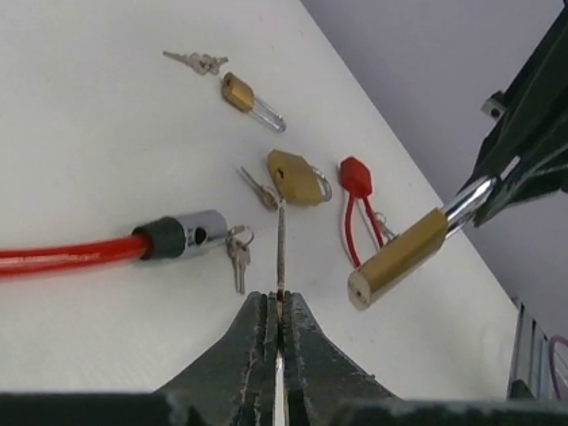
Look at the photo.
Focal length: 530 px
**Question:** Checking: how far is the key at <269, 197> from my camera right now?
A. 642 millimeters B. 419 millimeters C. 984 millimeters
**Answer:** B.

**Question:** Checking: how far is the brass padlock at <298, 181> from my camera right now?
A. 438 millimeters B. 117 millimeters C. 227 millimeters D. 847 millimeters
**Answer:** A.

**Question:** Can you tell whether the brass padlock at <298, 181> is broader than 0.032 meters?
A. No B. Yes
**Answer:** B.

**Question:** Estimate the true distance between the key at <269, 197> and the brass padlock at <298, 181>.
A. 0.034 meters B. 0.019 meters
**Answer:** A.

